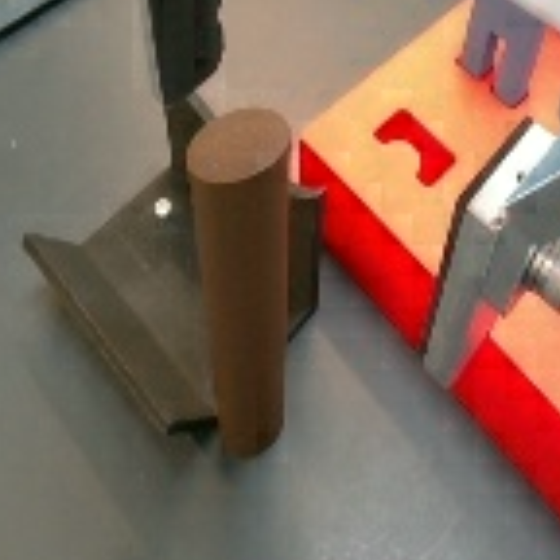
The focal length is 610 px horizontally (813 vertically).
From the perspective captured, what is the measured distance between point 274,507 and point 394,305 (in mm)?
105

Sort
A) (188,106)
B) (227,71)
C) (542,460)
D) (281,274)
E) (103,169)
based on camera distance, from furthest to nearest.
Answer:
(227,71)
(103,169)
(188,106)
(542,460)
(281,274)

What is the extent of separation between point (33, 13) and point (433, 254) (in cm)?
33.6

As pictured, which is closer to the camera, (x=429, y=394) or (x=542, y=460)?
(x=542, y=460)

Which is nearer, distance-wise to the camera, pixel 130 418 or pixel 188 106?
pixel 130 418

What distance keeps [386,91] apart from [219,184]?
196 millimetres

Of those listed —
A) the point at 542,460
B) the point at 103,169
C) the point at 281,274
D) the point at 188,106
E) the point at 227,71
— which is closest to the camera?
the point at 281,274

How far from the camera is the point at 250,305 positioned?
22.3 cm

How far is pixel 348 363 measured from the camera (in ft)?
1.074

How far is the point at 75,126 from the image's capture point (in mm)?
407

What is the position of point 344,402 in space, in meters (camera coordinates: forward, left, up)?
(0.317, -0.034, -0.048)

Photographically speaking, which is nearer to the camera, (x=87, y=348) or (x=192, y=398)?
(x=192, y=398)

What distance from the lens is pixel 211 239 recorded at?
0.201 m

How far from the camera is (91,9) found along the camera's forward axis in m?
0.464

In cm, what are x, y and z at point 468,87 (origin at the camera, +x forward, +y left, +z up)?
(35.5, -10.9, 8.4)

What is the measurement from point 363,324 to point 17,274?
20.1cm

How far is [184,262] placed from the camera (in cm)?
34.9

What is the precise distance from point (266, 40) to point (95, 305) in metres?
0.217

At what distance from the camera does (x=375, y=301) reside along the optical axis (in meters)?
0.344

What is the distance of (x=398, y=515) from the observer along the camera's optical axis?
29.0 centimetres

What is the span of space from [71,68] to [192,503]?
0.863ft

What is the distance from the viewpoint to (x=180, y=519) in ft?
0.945

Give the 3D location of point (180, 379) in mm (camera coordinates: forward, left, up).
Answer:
(311, 51, -38)
